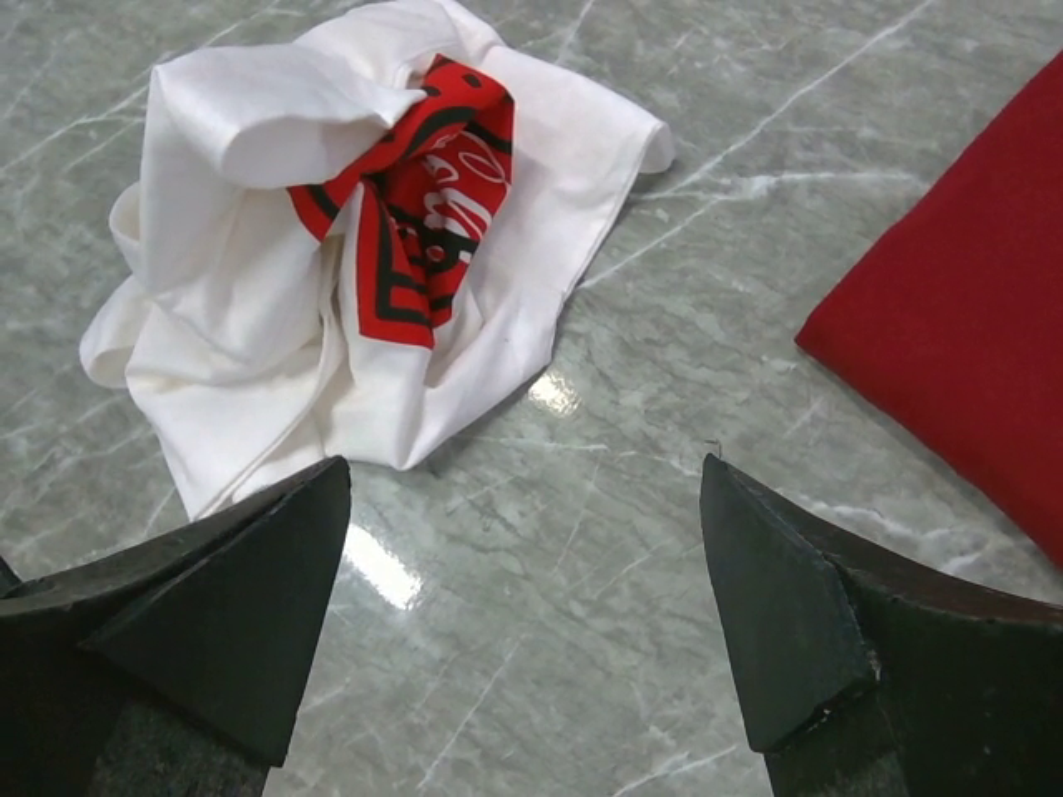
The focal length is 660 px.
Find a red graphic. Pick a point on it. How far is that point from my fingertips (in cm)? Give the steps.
Where the fingertips would meet: pixel (520, 476), depth ≈ 14.9 cm
Red graphic: pixel (437, 175), depth ≈ 35.1 cm
Ahead = object depth − fingertip depth = 35.1 − 14.9 = 20.2 cm
Right of the fingertips ≈ -5.2 cm
Down from the fingertips ≈ -13.7 cm
Straight-line distance = √(ahead² + right² + down²) = √(20.2² + (-5.2)² + (-13.7)²) = 25.0 cm
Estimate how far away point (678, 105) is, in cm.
37.8
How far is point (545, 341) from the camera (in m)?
0.348
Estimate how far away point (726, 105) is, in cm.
37.4
